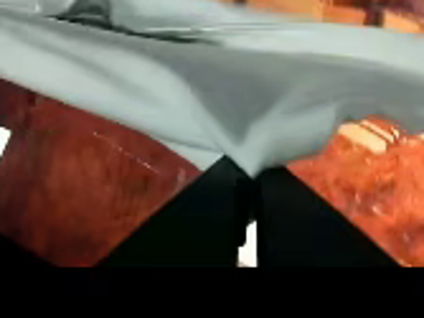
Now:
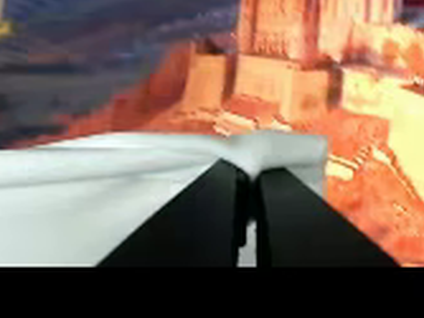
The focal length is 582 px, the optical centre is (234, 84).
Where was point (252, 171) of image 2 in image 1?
moved
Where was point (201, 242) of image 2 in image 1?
on the gripper
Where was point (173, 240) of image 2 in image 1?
on the gripper
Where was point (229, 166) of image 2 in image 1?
on the gripper
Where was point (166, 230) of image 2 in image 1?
on the gripper
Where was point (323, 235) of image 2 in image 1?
on the gripper
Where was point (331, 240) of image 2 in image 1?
on the gripper
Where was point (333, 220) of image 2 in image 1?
on the gripper
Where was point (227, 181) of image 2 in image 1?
on the gripper
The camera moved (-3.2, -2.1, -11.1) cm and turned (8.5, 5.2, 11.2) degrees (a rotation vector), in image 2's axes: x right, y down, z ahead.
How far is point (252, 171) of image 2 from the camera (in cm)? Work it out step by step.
In image 1: it moved, so can't triangulate
Estimated depth ≈ 14.9 cm
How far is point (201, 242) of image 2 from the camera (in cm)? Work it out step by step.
In image 1: it moves with the camera, so can't triangulate
Estimated depth ≈ 10.7 cm
